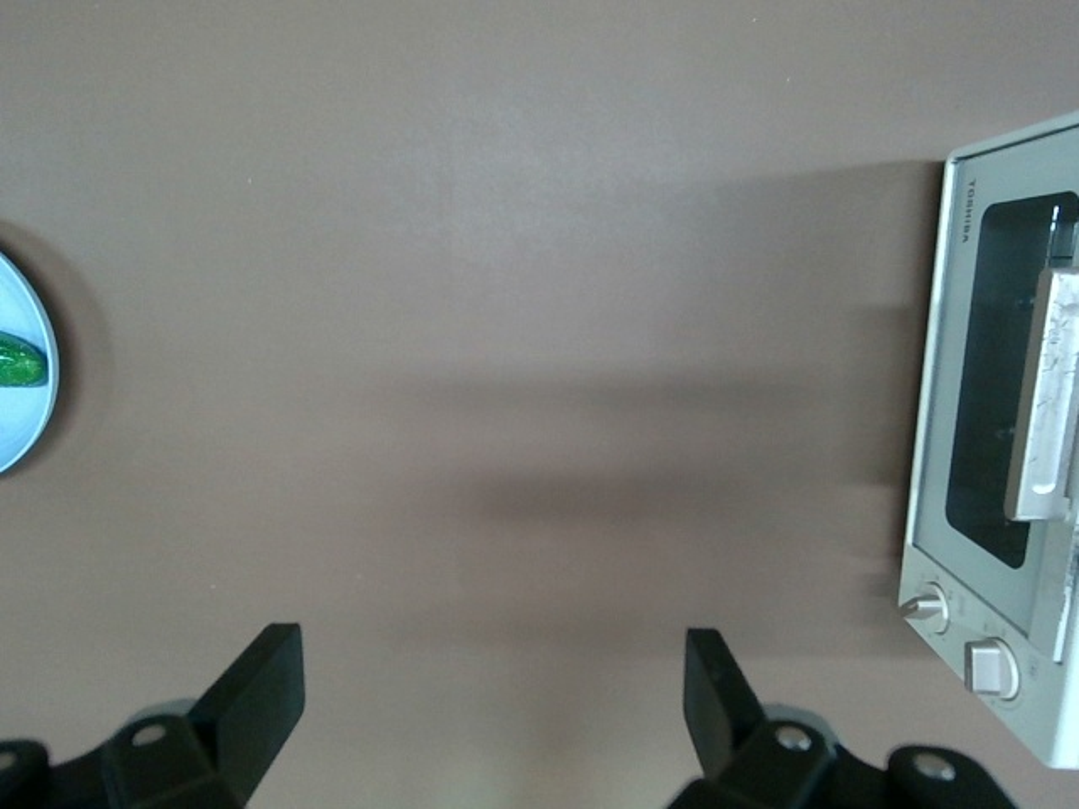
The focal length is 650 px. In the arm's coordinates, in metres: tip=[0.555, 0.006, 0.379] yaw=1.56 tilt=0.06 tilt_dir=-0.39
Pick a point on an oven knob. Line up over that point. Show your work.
Oven knob: at (990, 666)
Where the gripper would land: (548, 383)
Offset right in the image ≈ 0.275 m
Offset up in the image ≈ -0.158 m
Image right, in the arm's axes = (cos(yaw), sin(yaw)) = (cos(1.56), sin(1.56)) = (0.011, 1.000)
Image up, in the arm's axes = (-sin(yaw), cos(yaw)) = (-1.000, 0.011)
Move = offset right × image right + offset up × image up = 0.275 × (0.011, 1.000) + (-0.158) × (-1.000, 0.011) = (0.161, 0.273) m
Target = tip + move = (0.555, 0.006) + (0.161, 0.273) = (0.716, 0.279) m
Distance to move = √(0.161² + 0.273²) = 0.317 m
Lined up already (within 0.02 m)? 0.317 ≥ 0.02, so no
